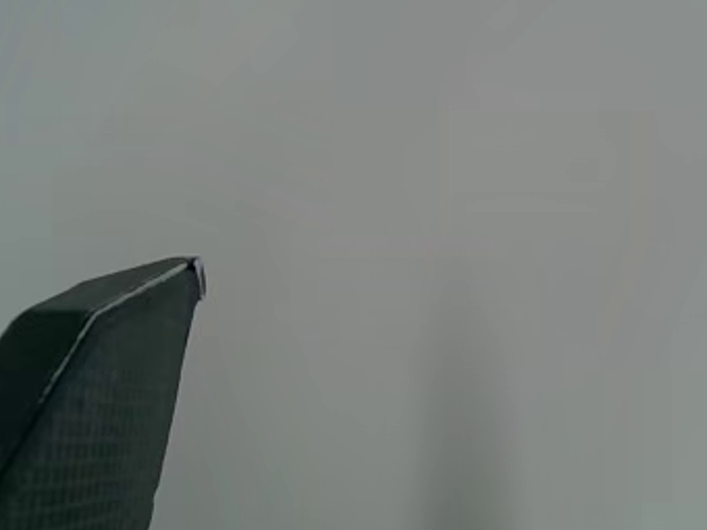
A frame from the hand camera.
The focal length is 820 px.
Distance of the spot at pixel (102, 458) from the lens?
7.6 cm
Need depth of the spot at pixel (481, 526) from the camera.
15.7 cm
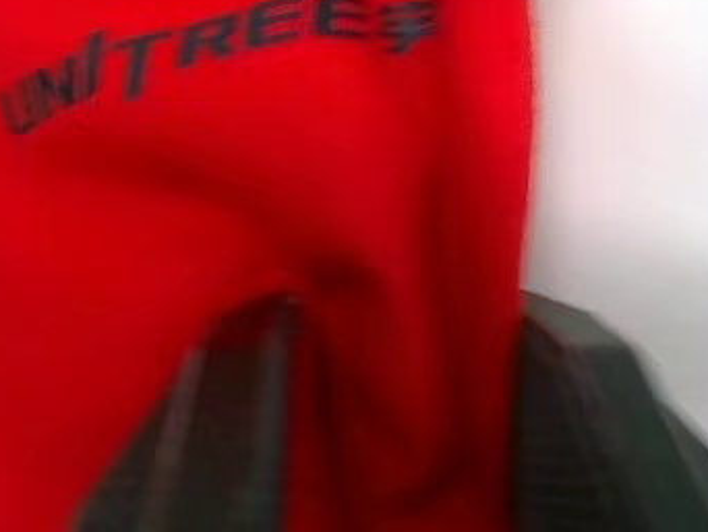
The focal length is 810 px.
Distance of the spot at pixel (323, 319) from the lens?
9.3 cm
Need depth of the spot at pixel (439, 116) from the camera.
8.9 cm
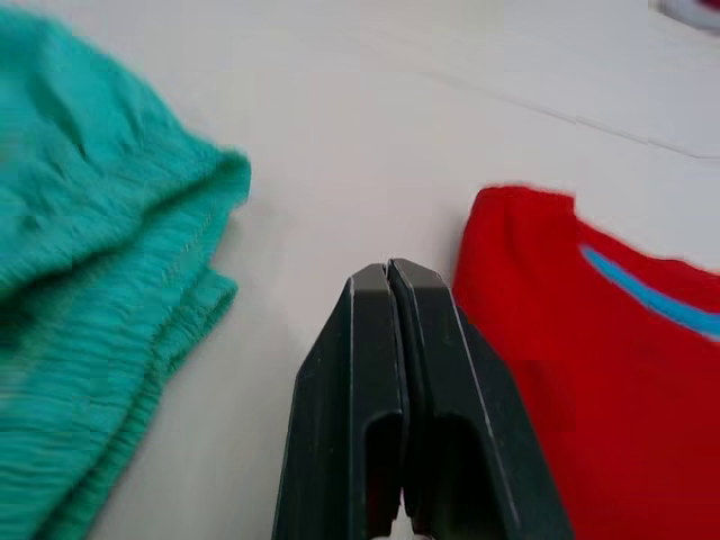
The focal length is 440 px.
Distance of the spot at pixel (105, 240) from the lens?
10.7 cm
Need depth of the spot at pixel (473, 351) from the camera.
6.4 cm
